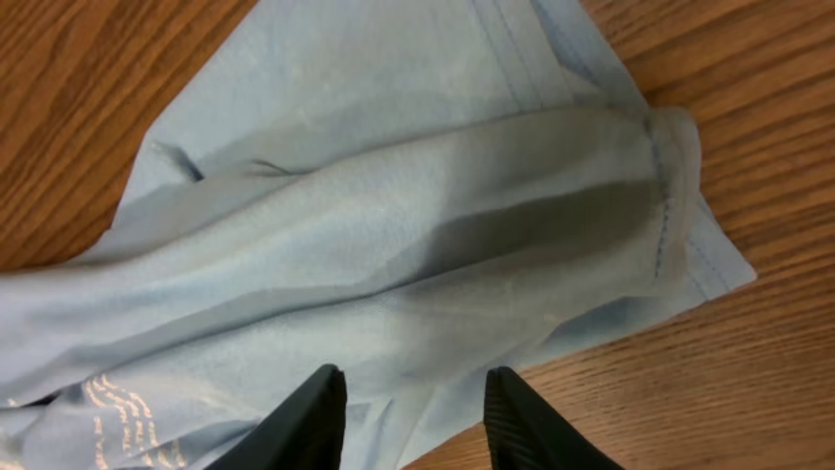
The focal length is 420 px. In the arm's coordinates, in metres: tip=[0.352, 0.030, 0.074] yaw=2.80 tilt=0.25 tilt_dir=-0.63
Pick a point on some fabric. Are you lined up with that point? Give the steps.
Fabric: pixel (412, 214)
Where the gripper would land: (457, 266)
Gap right in the image ≈ -0.018 m
Gap up in the image ≈ 0.018 m
Image right, in the arm's axes = (cos(yaw), sin(yaw)) = (cos(2.80), sin(2.80)) = (-0.942, 0.335)
Image up, in the arm's axes = (-sin(yaw), cos(yaw)) = (-0.335, -0.942)
Move = gap right × image right + gap up × image up = -0.018 × (-0.942, 0.335) + 0.018 × (-0.335, -0.942) = (0.011, -0.023) m
Target = tip + move = (0.352, 0.030) + (0.011, -0.023) = (0.363, 0.007) m
Distance to move = √(0.011² + (-0.023)²) = 0.025 m
Lined up (within 0.02 m)? 0.025 ≥ 0.02, so no
